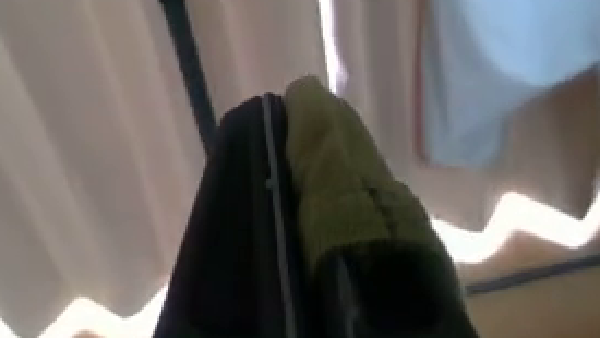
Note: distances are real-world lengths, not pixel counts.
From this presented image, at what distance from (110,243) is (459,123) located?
0.59m

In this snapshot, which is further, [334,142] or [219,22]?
[219,22]

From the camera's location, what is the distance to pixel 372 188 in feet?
0.33

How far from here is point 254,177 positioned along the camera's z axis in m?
0.10

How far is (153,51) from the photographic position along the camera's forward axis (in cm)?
90.1

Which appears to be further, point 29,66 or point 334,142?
point 29,66

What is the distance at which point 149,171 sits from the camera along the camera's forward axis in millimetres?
1116

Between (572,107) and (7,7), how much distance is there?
33.63 inches

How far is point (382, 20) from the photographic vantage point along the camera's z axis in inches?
37.65

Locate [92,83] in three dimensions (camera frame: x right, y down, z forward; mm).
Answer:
(-291, -119, 966)

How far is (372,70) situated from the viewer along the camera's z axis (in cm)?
101.9

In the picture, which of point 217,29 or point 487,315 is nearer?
point 217,29

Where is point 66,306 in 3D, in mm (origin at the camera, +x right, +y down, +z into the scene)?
(-447, 262, 1318)

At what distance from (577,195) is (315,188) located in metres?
1.33

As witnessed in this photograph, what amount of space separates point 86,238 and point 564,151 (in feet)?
2.67

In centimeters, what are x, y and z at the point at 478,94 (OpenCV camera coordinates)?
(22.4, -9.5, 93.2)

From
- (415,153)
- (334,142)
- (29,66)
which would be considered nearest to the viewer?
(334,142)

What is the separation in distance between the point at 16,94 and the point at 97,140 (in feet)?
0.52

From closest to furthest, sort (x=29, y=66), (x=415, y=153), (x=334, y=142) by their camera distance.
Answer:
1. (x=334, y=142)
2. (x=29, y=66)
3. (x=415, y=153)

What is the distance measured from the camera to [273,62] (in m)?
0.99

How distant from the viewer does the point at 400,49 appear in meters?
1.00

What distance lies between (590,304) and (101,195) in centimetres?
83.3

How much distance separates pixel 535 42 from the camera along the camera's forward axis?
2.738 feet
